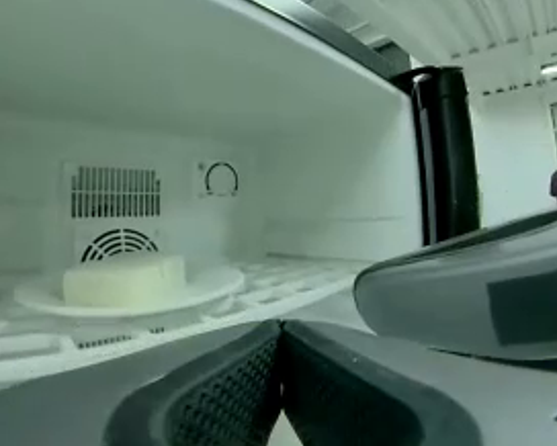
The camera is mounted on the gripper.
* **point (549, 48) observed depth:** 3.30 m
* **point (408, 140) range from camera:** 0.31 m
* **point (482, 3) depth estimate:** 2.61 m
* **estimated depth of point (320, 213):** 0.38 m
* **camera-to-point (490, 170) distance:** 5.83 m
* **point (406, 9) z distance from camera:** 2.78 m
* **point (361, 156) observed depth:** 0.34 m
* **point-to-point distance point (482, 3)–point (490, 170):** 4.14 m
